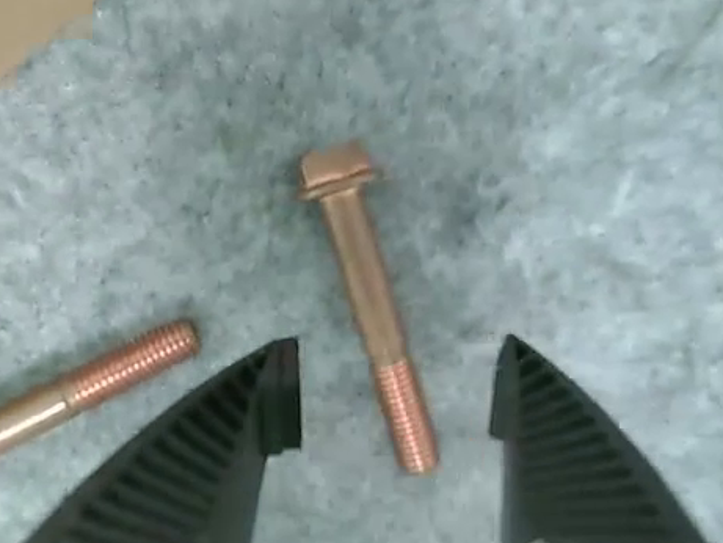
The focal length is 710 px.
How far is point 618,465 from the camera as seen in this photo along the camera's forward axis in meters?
0.09

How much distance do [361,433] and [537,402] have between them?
0.223 feet

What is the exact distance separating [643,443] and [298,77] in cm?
11.8

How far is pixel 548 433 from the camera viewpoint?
0.10m

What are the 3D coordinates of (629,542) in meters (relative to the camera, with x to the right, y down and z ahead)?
(0.029, 0.029, 0.079)

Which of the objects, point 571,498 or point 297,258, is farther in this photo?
point 297,258

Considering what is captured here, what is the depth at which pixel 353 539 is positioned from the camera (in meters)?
0.17

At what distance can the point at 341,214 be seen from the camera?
0.15 meters

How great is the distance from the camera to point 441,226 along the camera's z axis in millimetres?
164

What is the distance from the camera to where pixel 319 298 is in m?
0.16

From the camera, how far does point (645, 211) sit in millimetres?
168

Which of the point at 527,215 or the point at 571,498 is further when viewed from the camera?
the point at 527,215

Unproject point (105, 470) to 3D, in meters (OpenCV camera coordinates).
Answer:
(-0.034, 0.026, 0.094)

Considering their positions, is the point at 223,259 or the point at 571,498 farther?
the point at 223,259

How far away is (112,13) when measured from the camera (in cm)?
15.5

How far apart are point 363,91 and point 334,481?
0.295 feet

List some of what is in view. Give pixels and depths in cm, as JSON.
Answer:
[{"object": "loose bolt", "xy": [367, 295], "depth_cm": 15.4}]
